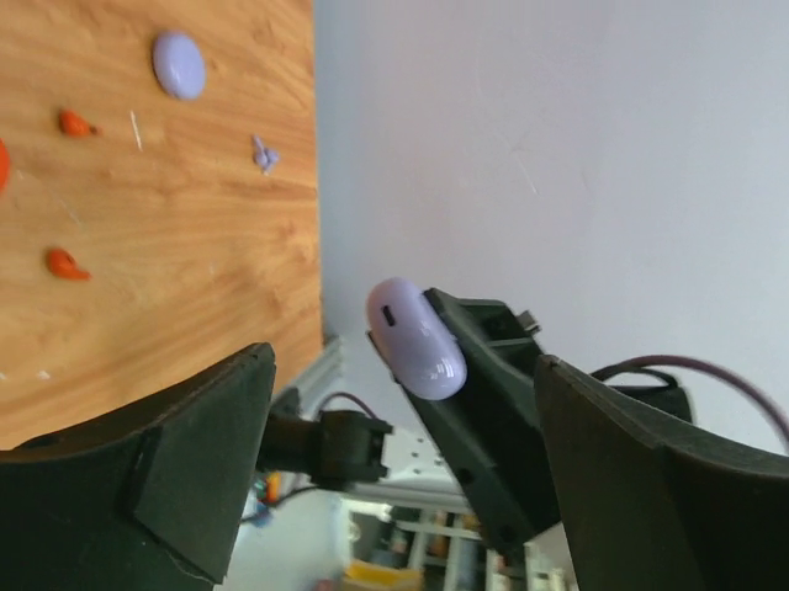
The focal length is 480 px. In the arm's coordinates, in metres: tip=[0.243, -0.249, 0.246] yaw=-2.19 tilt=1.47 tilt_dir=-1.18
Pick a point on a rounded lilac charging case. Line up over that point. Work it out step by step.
Rounded lilac charging case: pixel (414, 344)
Spot straight below the gripper: left of the picture
Error right in the picture ≈ 0.021 m
Error up in the picture ≈ 0.005 m
Picture right, in the arm's axes = (cos(yaw), sin(yaw)) = (cos(-2.19), sin(-2.19)) = (-0.580, -0.814)
Picture up, in the arm's axes = (-sin(yaw), cos(yaw)) = (0.814, -0.580)
Move = error right × picture right + error up × picture up = 0.021 × (-0.580, -0.814) + 0.005 × (0.814, -0.580) = (-0.008, -0.020) m
Target = tip + move = (0.243, -0.249) + (-0.008, -0.020) = (0.235, -0.269) m
Length of the move = √((-0.008)² + (-0.020)²) = 0.022 m
Lined up before the move (within 0.02 m)? 0.022 ≥ 0.02, so no
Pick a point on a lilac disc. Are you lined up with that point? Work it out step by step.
Lilac disc: pixel (179, 67)
Spot straight below the gripper: left of the picture
Error right in the picture ≈ 0.159 m
Error up in the picture ≈ 0.224 m
Picture right, in the arm's axes = (cos(yaw), sin(yaw)) = (cos(-2.19), sin(-2.19)) = (-0.580, -0.814)
Picture up, in the arm's axes = (-sin(yaw), cos(yaw)) = (0.814, -0.580)
Move = error right × picture right + error up × picture up = 0.159 × (-0.580, -0.814) + 0.224 × (0.814, -0.580) = (0.090, -0.259) m
Target = tip + move = (0.243, -0.249) + (0.090, -0.259) = (0.333, -0.508) m
Length of the move = √(0.090² + (-0.259)²) = 0.274 m
Lined up (within 0.02 m)? 0.274 ≥ 0.02, so no
